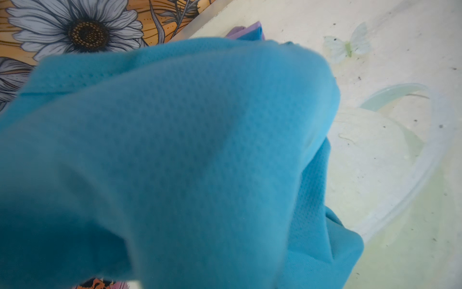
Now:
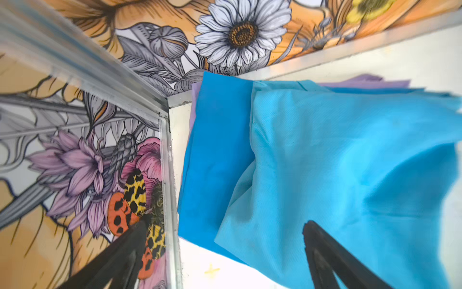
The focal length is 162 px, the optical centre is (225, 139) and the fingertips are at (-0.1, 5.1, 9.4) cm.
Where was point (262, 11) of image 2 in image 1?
[83, 2]
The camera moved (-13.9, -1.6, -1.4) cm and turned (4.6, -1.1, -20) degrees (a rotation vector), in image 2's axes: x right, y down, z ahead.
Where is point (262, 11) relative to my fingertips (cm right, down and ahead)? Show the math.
In image 1: (83, 2)
Lens distortion: small
With the camera's turn undone = (83, 2) rotated by (-4.6, 1.1, 20) degrees = (146, -11)
Shift in x = 146 − 262 = -116 px
Pixels from centre = 146 − 225 = -79 px
Depth = (focal length × move right − pixels from centre × move ahead) / shift = (162 × (-13.9) − (-79) × (-1.4)) / (-116) = (-2251.8 − 110.6) / (-116) = -2362.4 / (-116) = 20.4 cm
Right of the camera ≈ 4.8 cm
Down from the camera ≈ -15.0 cm
Offset = (right, down, depth) − fingertips = (4.8, -15.0, 20.4) − (-0.1, 5.1, 9.4) = (4.9, -20.1, 11.0) cm
Would closing now pinch that exact spot? no
